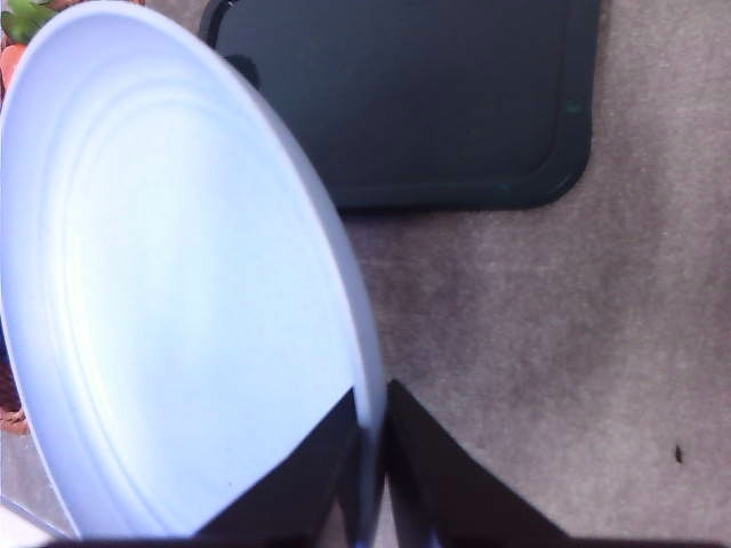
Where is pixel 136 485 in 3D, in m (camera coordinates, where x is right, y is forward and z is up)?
(-0.095, 0.206, -0.084)

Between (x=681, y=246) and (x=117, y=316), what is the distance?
8.45 inches

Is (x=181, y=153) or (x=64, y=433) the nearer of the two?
(x=181, y=153)

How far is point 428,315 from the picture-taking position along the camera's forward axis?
233 mm

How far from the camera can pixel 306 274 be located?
5.04 inches

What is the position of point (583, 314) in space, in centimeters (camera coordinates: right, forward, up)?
(8.0, 19.9, -1.6)

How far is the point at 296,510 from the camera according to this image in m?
0.070

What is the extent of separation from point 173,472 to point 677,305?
19.3cm

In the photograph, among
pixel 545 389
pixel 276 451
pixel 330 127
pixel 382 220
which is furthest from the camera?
pixel 330 127

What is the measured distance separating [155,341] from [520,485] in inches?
5.86

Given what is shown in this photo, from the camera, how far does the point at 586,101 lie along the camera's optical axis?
20.6 centimetres

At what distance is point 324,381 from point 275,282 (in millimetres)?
30

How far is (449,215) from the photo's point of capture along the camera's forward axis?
0.237 meters

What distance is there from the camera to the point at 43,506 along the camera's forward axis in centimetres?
37.6

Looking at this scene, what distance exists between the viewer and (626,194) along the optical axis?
7.80 inches

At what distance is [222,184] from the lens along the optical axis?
0.477 feet

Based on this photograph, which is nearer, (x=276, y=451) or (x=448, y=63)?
(x=276, y=451)

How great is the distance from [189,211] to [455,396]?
0.428ft

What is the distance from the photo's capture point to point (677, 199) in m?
0.189

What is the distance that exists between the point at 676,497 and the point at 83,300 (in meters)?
0.233

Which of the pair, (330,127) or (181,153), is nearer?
(181,153)

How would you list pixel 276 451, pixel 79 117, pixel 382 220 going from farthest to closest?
pixel 382 220 > pixel 79 117 > pixel 276 451

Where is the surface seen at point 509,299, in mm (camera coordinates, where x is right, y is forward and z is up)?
(56, 215, -11)
